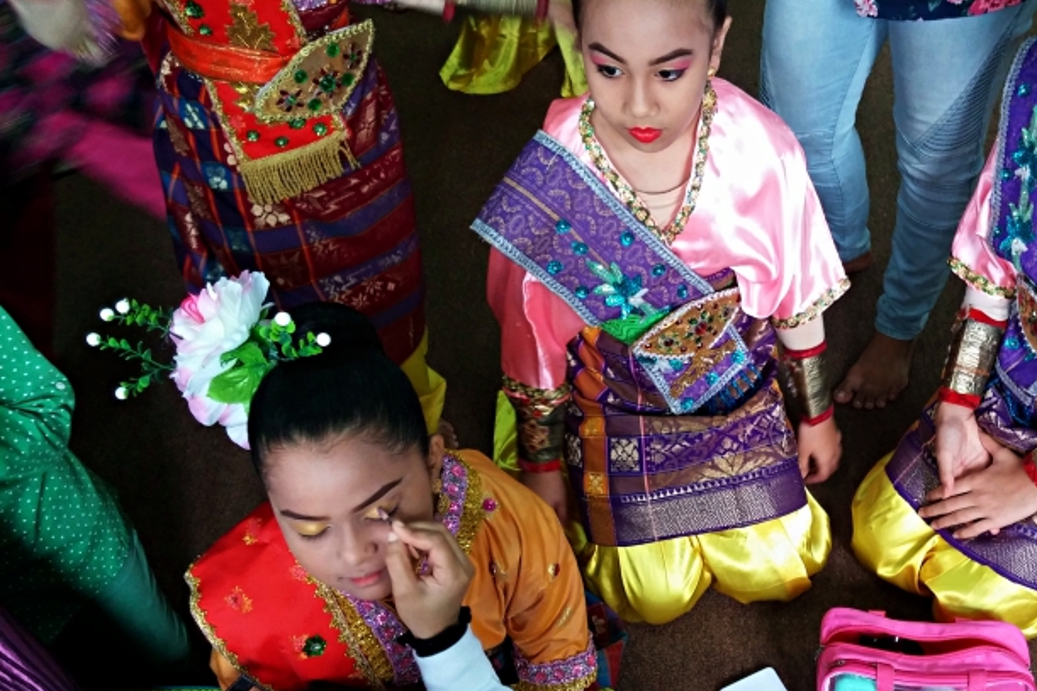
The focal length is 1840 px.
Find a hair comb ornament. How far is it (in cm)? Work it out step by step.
Location: (211, 348)
Opposite edges: (85, 342), (328, 345)
Apparent span = sqrt((328 - 85)^2 + (345 - 342)^2) = 243 px
Actual span ≈ 19.7 cm
Depth = focal length * actual span / apparent span = 1840 * 19.7 / 243 = 149.2 cm
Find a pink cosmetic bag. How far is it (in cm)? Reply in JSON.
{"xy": [922, 688], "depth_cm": 187.5}
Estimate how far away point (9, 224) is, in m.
2.088
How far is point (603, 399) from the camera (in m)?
1.934
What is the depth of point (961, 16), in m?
1.829
